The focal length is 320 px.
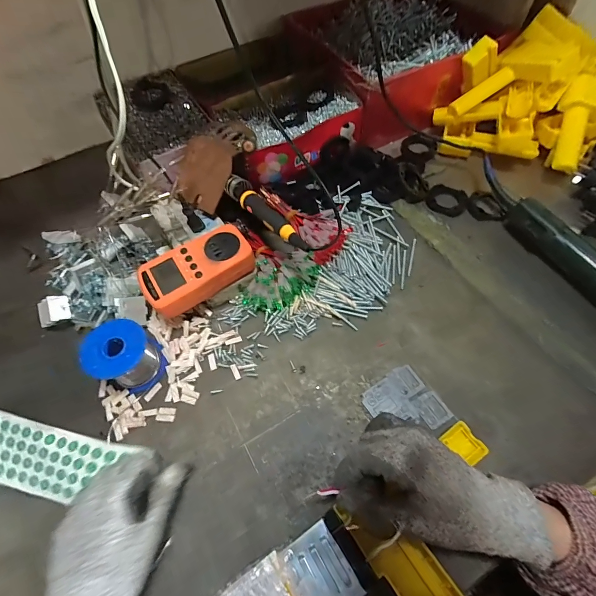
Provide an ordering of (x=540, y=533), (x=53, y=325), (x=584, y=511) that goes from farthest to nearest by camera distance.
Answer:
(x=53, y=325) > (x=584, y=511) > (x=540, y=533)

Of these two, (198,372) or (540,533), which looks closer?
(540,533)

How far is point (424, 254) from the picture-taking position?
442 millimetres

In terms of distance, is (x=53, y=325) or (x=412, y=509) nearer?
(x=412, y=509)

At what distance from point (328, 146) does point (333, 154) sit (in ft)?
0.052

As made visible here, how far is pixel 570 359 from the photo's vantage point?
0.359 m

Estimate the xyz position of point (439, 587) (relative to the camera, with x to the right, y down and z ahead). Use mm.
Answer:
(117, 239, 268)

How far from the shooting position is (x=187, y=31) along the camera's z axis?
0.531m

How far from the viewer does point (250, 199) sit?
0.404m

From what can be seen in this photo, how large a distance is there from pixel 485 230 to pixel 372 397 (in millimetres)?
294

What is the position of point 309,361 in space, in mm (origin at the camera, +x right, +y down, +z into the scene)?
(14, 74, 378)

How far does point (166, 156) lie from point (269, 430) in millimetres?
380

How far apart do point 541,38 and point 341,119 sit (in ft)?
1.136

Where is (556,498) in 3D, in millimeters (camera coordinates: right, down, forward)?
(212, 164, 266)

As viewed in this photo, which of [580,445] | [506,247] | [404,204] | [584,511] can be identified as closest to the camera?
[584,511]

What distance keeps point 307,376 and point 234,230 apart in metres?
0.195

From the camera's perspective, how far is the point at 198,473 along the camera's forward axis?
32.2 centimetres

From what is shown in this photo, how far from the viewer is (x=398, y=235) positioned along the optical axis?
18.08 inches

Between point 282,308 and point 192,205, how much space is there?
193mm

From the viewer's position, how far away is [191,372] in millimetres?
373

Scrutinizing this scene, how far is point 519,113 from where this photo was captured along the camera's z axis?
1.571 ft

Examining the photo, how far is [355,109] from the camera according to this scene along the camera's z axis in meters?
0.486
